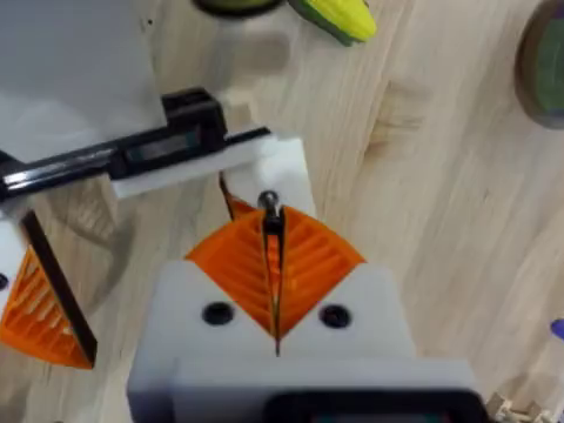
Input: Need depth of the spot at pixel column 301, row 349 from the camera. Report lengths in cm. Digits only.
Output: 13.1
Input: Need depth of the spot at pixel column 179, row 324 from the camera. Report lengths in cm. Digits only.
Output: 14.8
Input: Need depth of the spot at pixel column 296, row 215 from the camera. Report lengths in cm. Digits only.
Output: 19.7
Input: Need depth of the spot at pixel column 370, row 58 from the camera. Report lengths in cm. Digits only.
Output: 37.9
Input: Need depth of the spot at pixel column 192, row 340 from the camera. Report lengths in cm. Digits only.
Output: 14.2
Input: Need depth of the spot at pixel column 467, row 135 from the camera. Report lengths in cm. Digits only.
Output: 42.9
